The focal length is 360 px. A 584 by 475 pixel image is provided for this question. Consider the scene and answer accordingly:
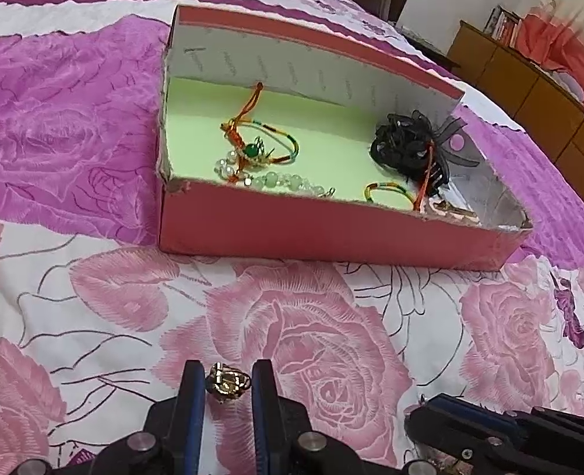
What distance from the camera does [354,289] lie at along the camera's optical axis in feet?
0.63

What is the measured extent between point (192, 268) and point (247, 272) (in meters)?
0.03

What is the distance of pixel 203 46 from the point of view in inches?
9.31

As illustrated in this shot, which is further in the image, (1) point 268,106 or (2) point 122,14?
(2) point 122,14

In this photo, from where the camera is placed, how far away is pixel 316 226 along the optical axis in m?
0.17

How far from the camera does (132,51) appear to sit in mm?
313

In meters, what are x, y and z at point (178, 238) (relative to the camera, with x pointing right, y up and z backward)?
(-0.052, 0.000, -0.159)

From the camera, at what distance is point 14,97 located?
201 mm

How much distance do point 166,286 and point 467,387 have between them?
0.570ft

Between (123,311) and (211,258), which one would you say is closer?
(123,311)

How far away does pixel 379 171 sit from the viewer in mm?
294

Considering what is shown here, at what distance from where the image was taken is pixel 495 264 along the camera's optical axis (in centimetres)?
25.8

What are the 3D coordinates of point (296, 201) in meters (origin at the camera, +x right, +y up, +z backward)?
(0.002, 0.016, -0.156)

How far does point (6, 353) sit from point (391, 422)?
17.1cm

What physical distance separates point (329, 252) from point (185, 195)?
84mm

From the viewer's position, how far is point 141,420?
10.9cm

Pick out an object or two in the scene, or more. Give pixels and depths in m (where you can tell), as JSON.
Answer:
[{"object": "small gold ornament", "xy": [228, 381], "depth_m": 0.120}, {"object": "pink cardboard box", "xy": [324, 239], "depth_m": 0.181}, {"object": "black hair tie", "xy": [406, 144]}]

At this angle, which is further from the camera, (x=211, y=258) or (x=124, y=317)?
(x=211, y=258)
